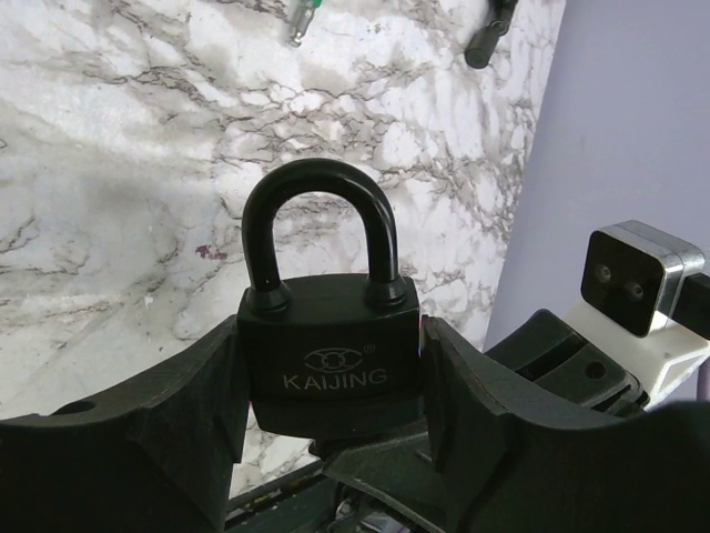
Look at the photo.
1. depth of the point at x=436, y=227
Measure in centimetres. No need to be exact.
about 54 cm
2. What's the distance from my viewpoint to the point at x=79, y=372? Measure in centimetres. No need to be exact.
about 25 cm
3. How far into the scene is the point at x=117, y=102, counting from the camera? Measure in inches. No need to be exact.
about 9 in
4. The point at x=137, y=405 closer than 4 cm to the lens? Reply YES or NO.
NO
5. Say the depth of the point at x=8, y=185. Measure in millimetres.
about 202 mm
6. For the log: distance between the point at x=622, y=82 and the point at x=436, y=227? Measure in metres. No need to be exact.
about 0.43 m
